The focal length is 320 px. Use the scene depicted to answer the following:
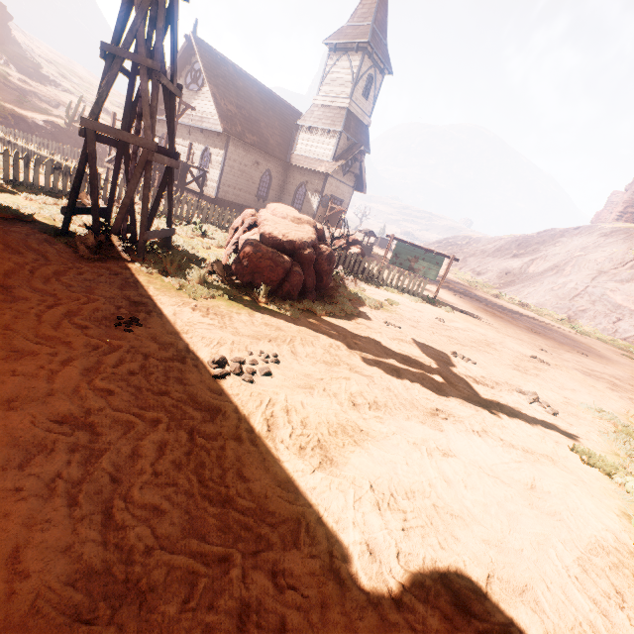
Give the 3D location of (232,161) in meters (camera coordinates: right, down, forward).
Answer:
(-5.78, -10.58, 21.62)

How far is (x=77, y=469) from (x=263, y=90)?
3061 centimetres

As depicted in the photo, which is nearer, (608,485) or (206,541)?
(206,541)

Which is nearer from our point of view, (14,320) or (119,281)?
(14,320)

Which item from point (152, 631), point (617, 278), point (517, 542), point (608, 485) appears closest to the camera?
point (152, 631)

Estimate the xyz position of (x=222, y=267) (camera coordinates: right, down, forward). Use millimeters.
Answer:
(-2125, -1102, 7121)

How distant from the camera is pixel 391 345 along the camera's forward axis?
7.23 m

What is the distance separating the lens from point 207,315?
5.47 metres

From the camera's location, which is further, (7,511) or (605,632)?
(605,632)

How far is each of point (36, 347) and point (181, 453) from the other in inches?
81.8

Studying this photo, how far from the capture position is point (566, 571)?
280 centimetres

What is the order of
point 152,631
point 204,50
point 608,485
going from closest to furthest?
point 152,631 → point 608,485 → point 204,50

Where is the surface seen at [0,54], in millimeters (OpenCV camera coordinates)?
(-34384, -28465, 34438)

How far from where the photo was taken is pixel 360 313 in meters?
8.91

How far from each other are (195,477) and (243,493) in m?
0.39

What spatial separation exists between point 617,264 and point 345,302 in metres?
40.4

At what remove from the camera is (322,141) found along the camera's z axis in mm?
23594

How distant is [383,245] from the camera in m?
55.1

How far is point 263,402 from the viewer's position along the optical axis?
3.70m

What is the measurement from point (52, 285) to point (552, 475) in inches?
295

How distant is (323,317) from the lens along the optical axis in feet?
24.5

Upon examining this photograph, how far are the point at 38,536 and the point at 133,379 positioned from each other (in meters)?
1.64

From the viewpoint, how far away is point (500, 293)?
3694 centimetres
